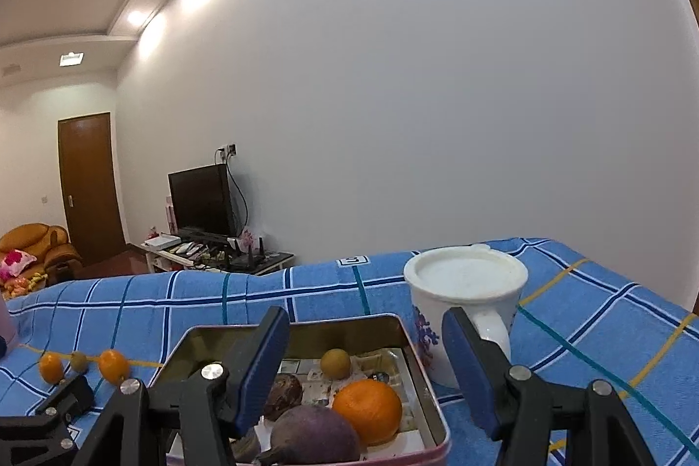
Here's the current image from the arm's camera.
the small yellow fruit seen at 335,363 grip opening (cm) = 3
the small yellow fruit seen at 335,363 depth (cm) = 24
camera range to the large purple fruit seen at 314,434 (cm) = 13
